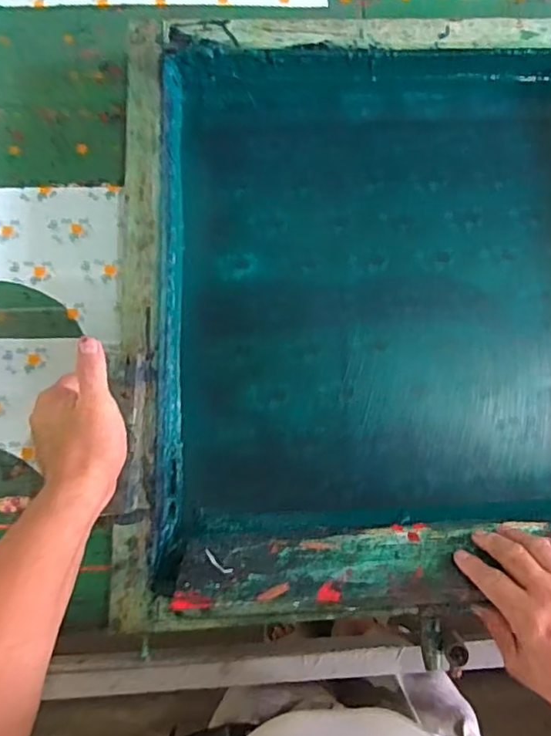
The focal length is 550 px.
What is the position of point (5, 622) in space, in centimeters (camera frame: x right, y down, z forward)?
(-17.2, 17.2, 40.5)

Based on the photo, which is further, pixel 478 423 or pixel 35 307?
pixel 35 307

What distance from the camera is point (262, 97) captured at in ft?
2.241

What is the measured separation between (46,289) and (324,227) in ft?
1.051

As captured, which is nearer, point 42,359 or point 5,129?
point 42,359

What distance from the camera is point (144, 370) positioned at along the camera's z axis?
1.915 feet

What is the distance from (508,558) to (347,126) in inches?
20.63

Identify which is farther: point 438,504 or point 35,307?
point 35,307

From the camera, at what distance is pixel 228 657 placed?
0.526 metres

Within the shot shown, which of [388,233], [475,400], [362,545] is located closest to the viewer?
[362,545]

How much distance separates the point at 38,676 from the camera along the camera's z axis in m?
0.411

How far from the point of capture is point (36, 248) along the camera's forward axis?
0.701 meters

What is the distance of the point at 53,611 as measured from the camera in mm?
432

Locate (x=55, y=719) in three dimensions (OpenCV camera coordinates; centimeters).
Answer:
(-50.6, 85.7, 143.3)

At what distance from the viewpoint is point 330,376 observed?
60.0 cm

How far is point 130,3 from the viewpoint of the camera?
0.765 metres

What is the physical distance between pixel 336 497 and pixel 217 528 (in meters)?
0.122

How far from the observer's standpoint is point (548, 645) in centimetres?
38.4

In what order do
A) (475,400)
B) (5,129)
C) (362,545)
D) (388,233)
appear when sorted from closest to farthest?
1. (362,545)
2. (475,400)
3. (388,233)
4. (5,129)

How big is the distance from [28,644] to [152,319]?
1.034 feet

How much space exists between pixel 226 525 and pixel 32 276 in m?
0.363

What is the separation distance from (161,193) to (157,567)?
15.47 inches

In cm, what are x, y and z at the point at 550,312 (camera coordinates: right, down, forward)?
(31.7, -6.3, 57.3)
